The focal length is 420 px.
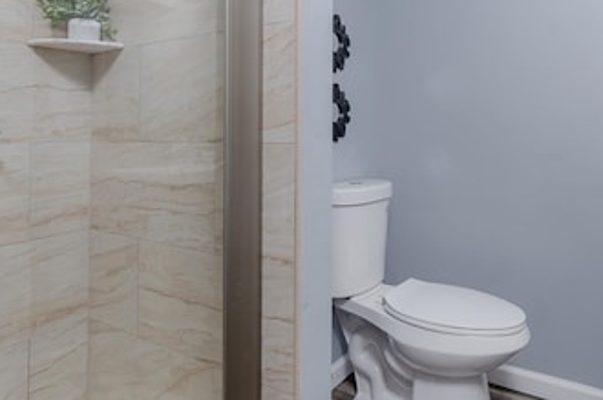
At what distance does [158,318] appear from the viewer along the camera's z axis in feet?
4.73

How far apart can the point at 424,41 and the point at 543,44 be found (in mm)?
534

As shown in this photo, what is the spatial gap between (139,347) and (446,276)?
3.94 feet

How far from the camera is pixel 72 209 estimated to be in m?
1.60

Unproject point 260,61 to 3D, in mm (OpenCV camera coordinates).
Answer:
(-85, -343, 1056)

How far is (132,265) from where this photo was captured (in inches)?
59.6

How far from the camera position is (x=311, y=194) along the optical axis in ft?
3.54

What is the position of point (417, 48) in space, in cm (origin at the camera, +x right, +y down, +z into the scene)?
(55, -71, 185)

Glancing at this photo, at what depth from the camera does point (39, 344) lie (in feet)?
5.21

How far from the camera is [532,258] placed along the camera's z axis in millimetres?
1616

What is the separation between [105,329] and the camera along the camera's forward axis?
1627 mm

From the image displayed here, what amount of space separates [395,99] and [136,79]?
3.57 feet

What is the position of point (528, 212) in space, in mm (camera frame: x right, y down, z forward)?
(954, 55, 1606)

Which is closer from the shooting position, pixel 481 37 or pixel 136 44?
pixel 136 44

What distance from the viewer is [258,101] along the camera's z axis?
1.06 metres

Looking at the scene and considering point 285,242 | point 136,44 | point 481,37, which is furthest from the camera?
point 481,37

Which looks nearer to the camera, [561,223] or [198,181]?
[198,181]

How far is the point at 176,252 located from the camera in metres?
1.34

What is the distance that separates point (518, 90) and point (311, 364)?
131 centimetres

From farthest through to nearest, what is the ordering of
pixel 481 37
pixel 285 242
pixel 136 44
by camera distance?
pixel 481 37
pixel 136 44
pixel 285 242

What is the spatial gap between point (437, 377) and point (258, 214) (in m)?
0.87

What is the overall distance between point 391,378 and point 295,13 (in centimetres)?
136

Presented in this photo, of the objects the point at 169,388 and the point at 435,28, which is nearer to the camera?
the point at 169,388
